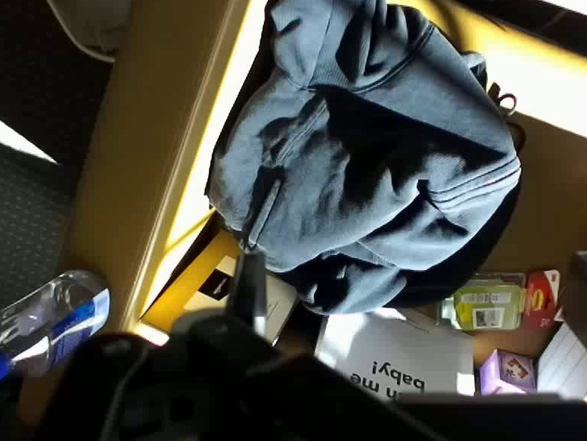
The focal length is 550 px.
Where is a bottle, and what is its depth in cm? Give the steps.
Pixel: (48, 323)
Edges: (17, 302), (54, 363)
Size in pixels = √((54 − 17)² + (363 − 302)²) = 71 px
Physical size ≈ 7.2 cm
Distance from the camera = focal length × physical size / size in pixels = 550 × 7.2 / 71 = 55.8 cm
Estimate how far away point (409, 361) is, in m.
0.79
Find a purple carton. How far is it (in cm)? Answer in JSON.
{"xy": [509, 377], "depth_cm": 86.1}
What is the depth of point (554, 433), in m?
0.09
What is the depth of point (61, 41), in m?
1.26
